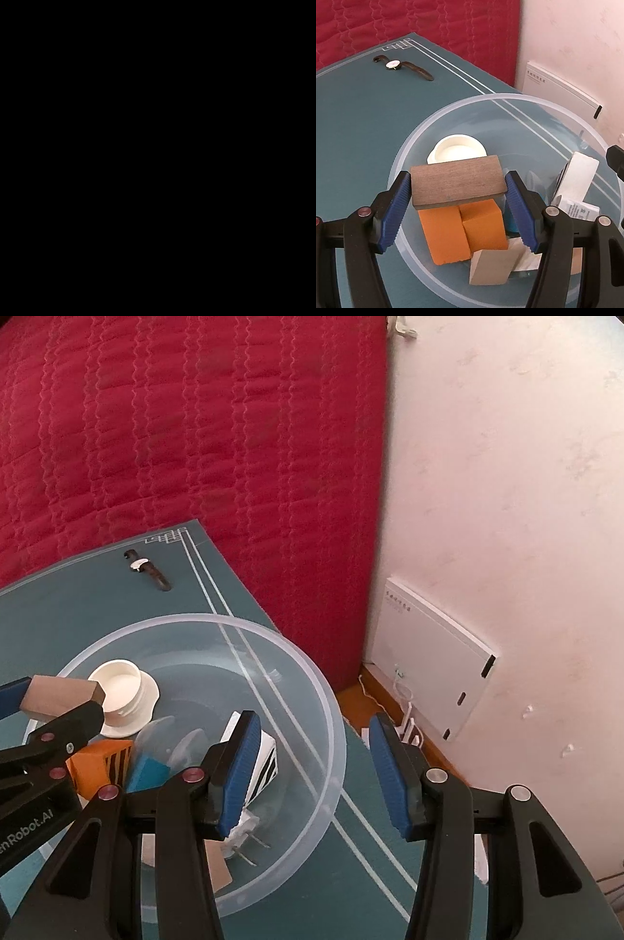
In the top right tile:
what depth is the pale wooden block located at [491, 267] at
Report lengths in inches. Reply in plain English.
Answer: In this image, the depth of the pale wooden block located at [491, 267] is roughly 4.3 in.
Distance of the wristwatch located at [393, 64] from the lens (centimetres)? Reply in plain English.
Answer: The estimated depth of the wristwatch located at [393, 64] from the camera is 34.9 cm.
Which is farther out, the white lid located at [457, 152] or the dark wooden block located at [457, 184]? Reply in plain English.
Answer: Seen from the camera, of the white lid located at [457, 152] and the dark wooden block located at [457, 184] the further one is the white lid.
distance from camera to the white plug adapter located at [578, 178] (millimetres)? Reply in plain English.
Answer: The distance from the camera to the white plug adapter located at [578, 178] is 148 mm.
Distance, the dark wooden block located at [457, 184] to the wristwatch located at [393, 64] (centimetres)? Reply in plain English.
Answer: The dark wooden block located at [457, 184] and the wristwatch located at [393, 64] are 31.7 cm apart.
